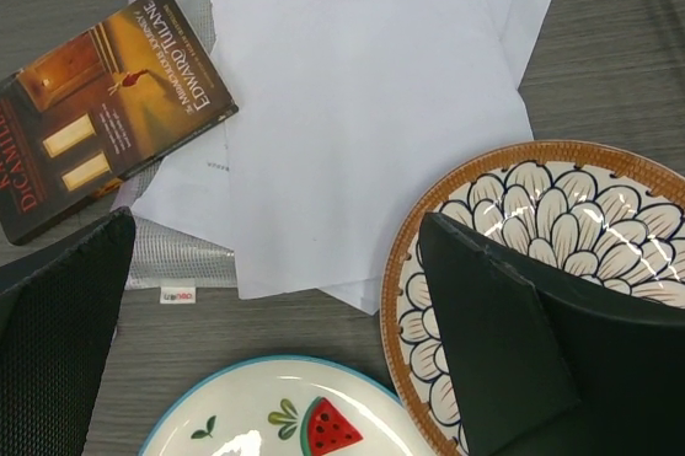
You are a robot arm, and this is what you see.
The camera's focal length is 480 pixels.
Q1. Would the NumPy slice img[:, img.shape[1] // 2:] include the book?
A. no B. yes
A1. A.

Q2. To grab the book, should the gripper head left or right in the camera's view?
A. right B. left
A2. B.

